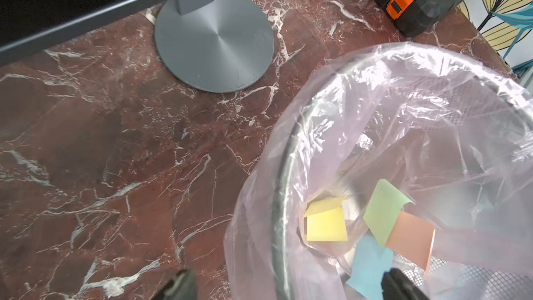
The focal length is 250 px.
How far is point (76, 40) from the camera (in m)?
0.38
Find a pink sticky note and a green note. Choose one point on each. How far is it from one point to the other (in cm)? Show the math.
Pink sticky note: at (411, 235), depth: about 26.7 cm
Green note: at (387, 200), depth: about 29.9 cm
Gap across the image: about 3.1 cm
Depth gap = 29.9 - 26.7 = 3.2 cm
Straight-line distance = sqrt(gap across the image^2 + depth gap^2) = sqrt(3.1^2 + 3.2^2) = 4.5 cm
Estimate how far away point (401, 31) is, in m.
0.56
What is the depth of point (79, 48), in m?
0.38
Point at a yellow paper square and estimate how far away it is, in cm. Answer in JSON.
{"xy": [326, 228], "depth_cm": 30.6}
